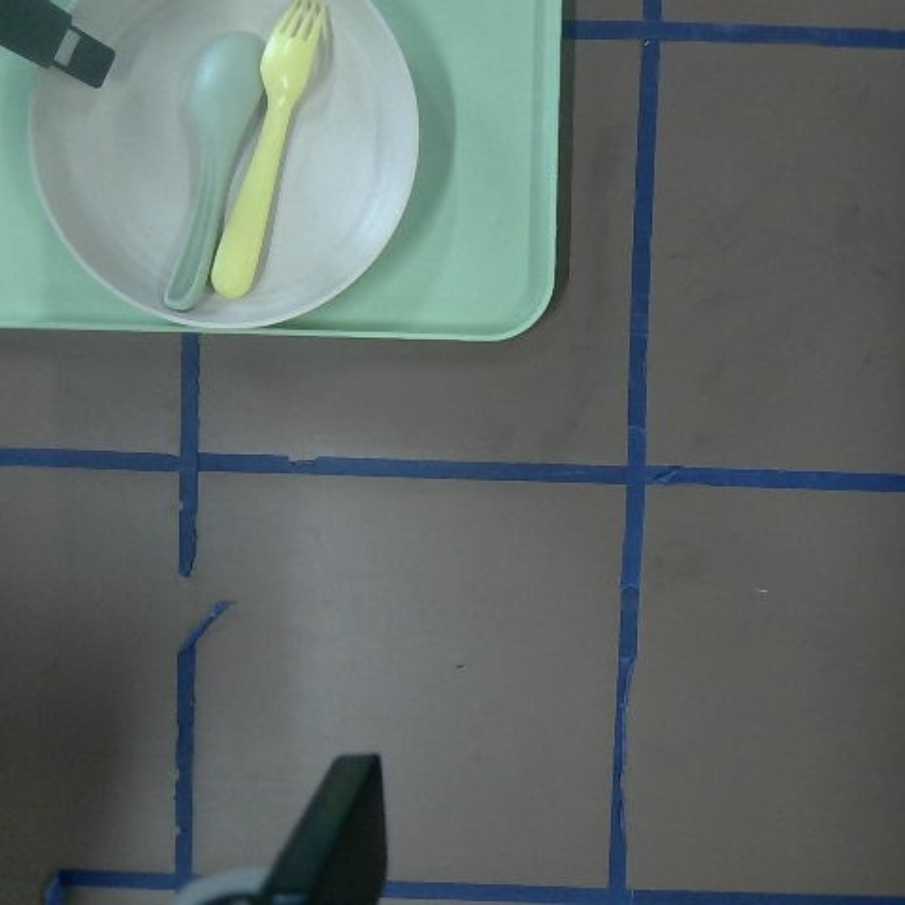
In the comparison of the tray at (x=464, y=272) and the fork, the gripper's nearest is the tray.
